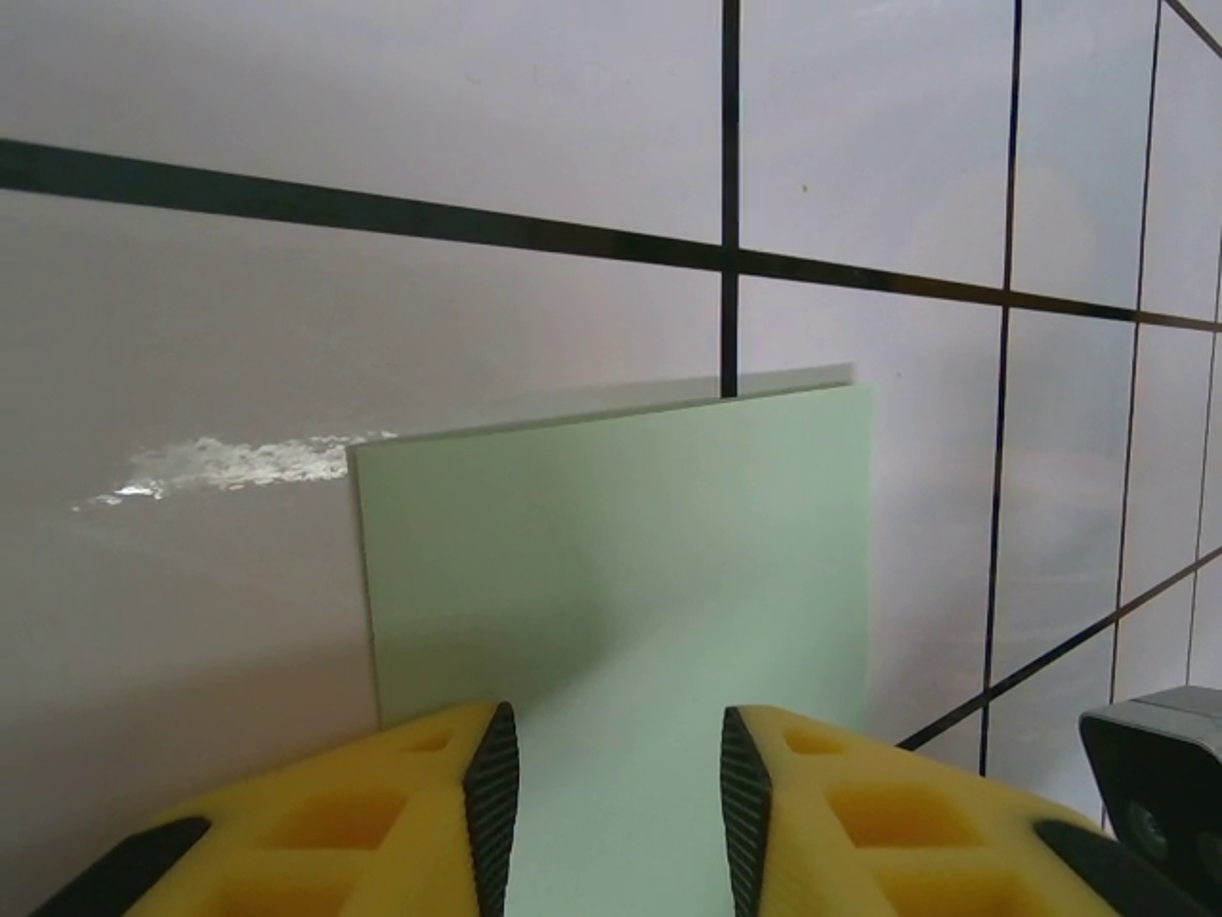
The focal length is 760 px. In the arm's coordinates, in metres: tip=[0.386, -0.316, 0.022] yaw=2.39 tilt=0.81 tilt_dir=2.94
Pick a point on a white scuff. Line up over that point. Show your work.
White scuff: at (205, 463)
Spot straight below the gripper: (559, 709)
Offset right in the picture ≈ -0.042 m
Offset up in the picture ≈ 0.036 m
Picture right, in the arm's axes = (cos(yaw), sin(yaw)) = (cos(2.39), sin(2.39)) = (-0.731, 0.683)
Picture up, in the arm's axes = (-sin(yaw), cos(yaw)) = (-0.683, -0.731)
Move = offset right × picture right + offset up × picture up = -0.042 × (-0.731, 0.683) + 0.036 × (-0.683, -0.731) = (0.006, -0.055) m
New position = tip + move = (0.386, -0.316) + (0.006, -0.055) = (0.392, -0.371) m
Distance to move = √(0.006² + (-0.055)²) = 0.055 m
Already lined up (within 0.02 m)? 0.055 ≥ 0.02, so no
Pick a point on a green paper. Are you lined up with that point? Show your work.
Green paper: at (625, 574)
Spot straight below the gripper: (559, 709)
Offset right in the picture ≈ 0.011 m
Offset up in the picture ≈ 0.017 m
Picture right, in the arm's axes = (cos(yaw), sin(yaw)) = (cos(2.39), sin(2.39)) = (-0.731, 0.683)
Picture up, in the arm's axes = (-sin(yaw), cos(yaw)) = (-0.683, -0.731)
Move = offset right × picture right + offset up × picture up = 0.011 × (-0.731, 0.683) + 0.017 × (-0.683, -0.731) = (-0.020, -0.005) m
New position = tip + move = (0.386, -0.316) + (-0.020, -0.005) = (0.366, -0.321) m
Distance to move = √((-0.020)² + (-0.005)²) = 0.021 m
Lined up (within 0.02 m)? 0.021 ≥ 0.02, so no
